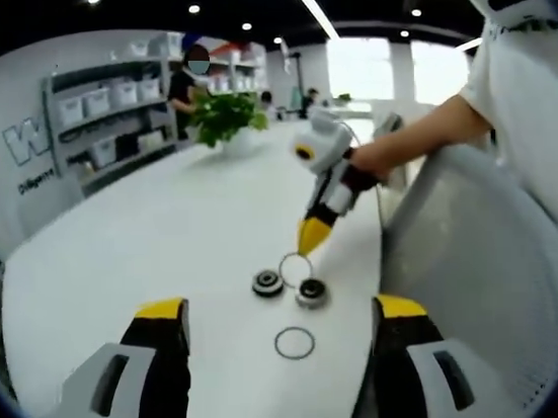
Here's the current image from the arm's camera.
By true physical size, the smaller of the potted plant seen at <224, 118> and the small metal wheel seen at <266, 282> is the small metal wheel.
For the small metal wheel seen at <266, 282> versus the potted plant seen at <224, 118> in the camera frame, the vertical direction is down.
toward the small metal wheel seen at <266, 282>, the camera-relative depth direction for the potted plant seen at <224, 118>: closer
